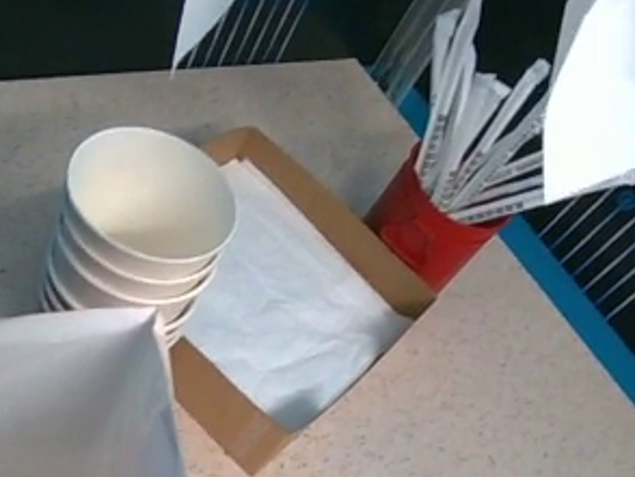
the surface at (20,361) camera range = 24.7 cm
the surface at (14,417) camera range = 27.1 cm
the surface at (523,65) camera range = 90.0 cm
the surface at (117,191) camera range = 44.8 cm
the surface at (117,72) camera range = 76.3 cm
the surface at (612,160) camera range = 31.3 cm
